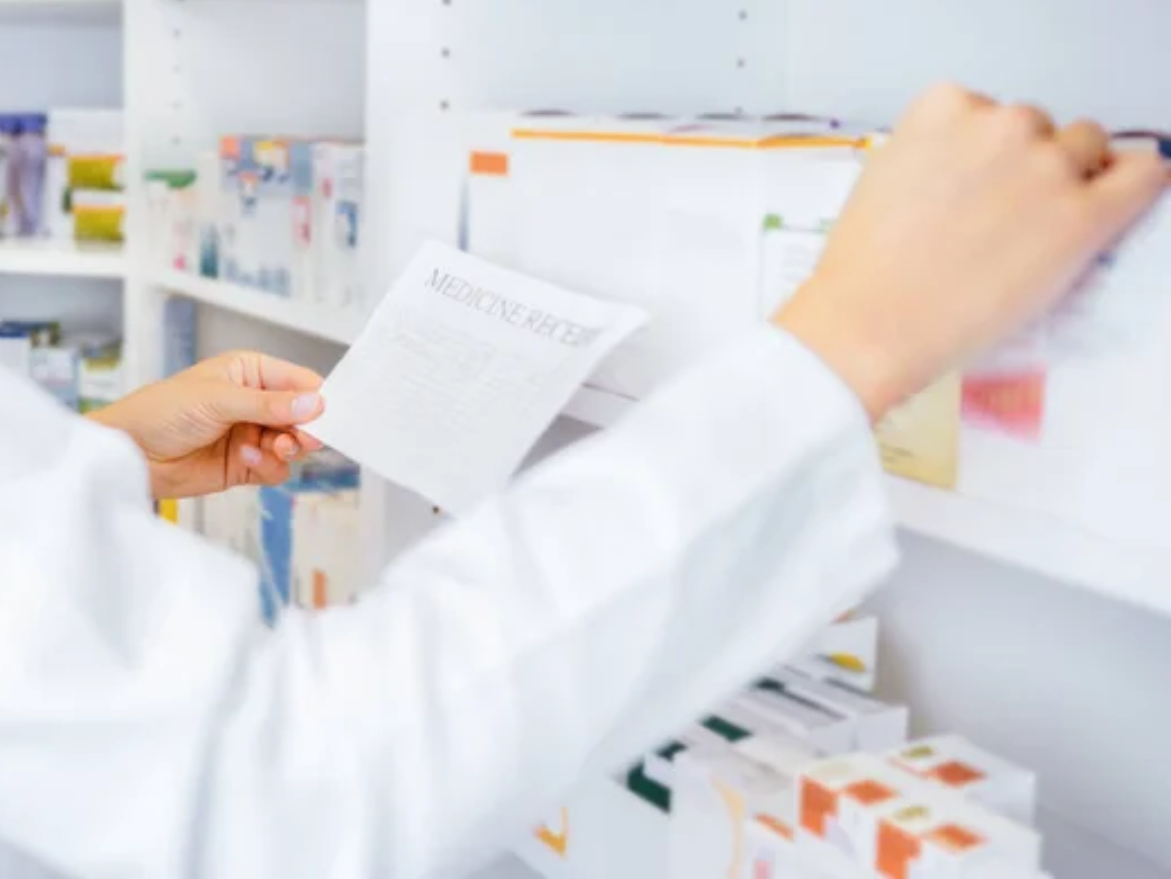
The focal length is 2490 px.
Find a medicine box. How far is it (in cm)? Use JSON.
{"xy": [338, 223], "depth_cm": 172.7}
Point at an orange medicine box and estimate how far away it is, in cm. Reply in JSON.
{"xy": [972, 774], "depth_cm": 130.4}
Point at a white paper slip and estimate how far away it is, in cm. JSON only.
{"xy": [464, 374], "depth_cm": 134.8}
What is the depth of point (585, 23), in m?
1.567
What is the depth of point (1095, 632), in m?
1.427
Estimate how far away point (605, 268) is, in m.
1.371
